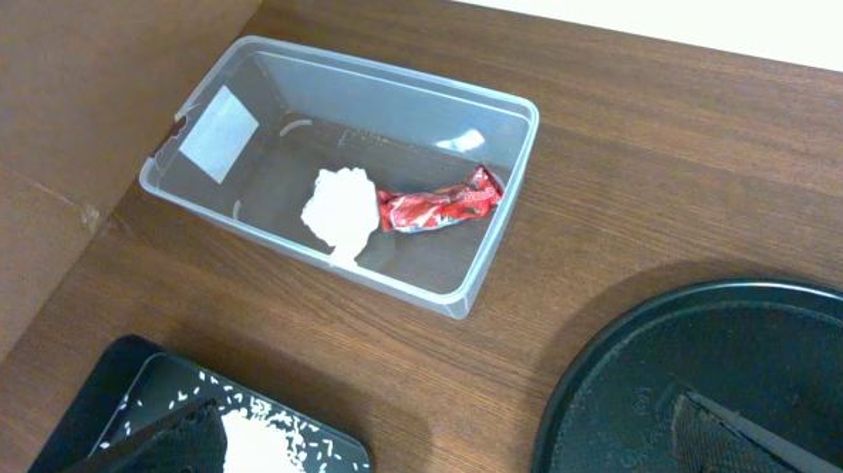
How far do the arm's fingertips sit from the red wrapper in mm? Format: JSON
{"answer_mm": 349}
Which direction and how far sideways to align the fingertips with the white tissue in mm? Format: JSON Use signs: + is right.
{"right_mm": -106}
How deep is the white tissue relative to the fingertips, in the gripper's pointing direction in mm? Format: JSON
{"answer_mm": 344}
